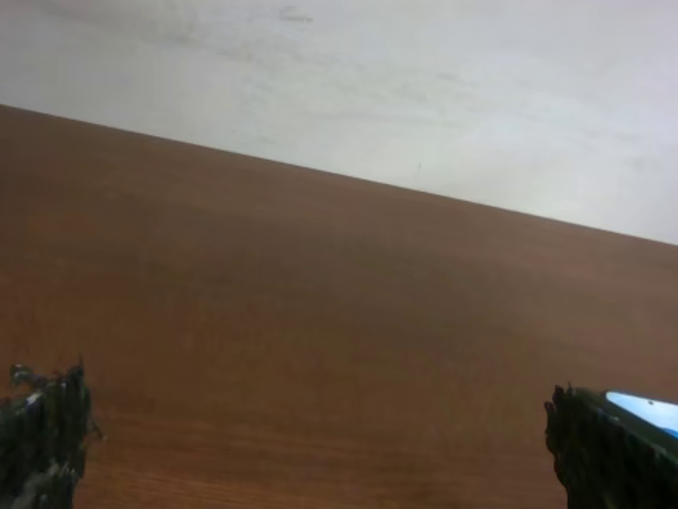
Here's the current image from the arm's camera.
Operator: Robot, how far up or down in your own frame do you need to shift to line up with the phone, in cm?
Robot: down by 20.8
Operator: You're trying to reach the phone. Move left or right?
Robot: right
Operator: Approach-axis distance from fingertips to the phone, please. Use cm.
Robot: 19.5
